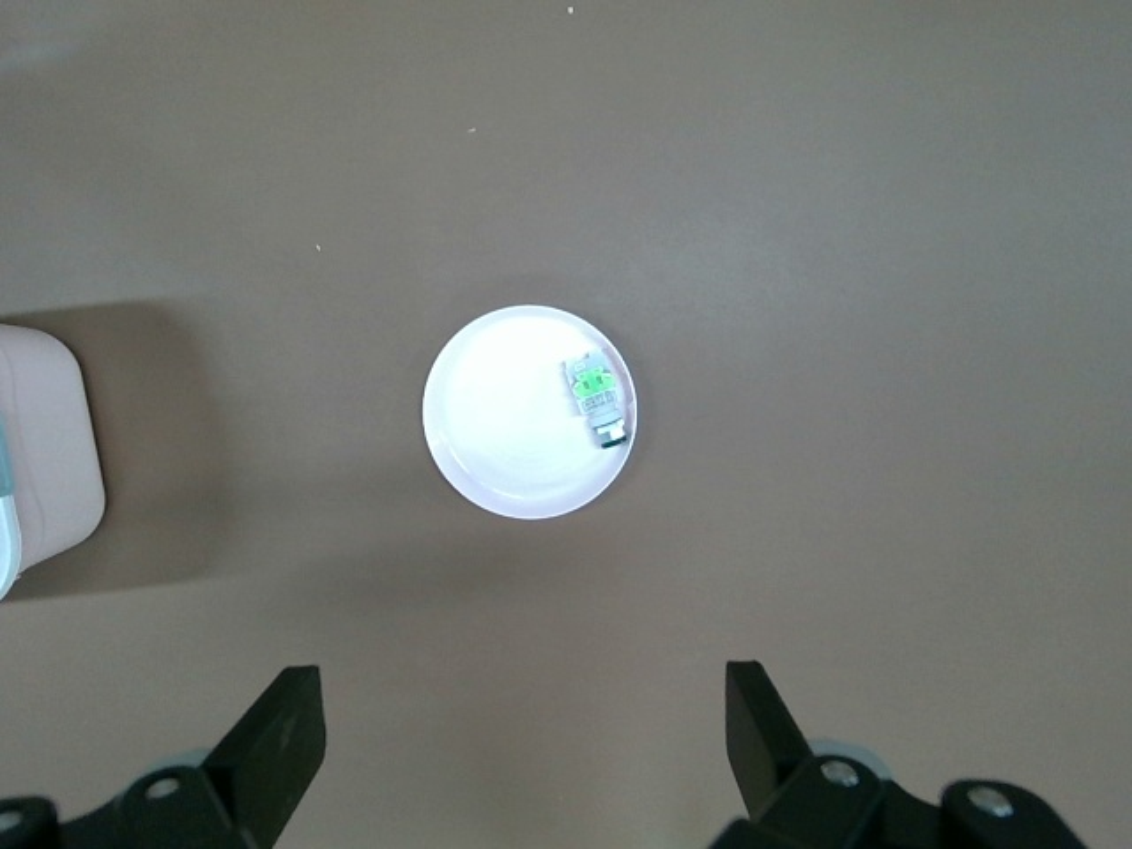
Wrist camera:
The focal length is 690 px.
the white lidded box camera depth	534 millimeters
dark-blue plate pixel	dark-blue plate not visible
